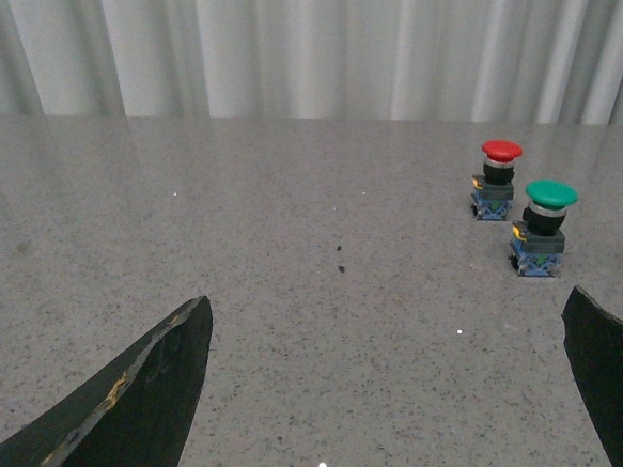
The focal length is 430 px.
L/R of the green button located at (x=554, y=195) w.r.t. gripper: Right.
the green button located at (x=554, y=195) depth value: 32.5 centimetres.
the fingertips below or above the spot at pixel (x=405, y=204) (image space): Below.
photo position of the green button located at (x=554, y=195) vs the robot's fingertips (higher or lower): Higher.
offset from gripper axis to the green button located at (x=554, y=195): Right 15.4 centimetres, down 7.9 centimetres.
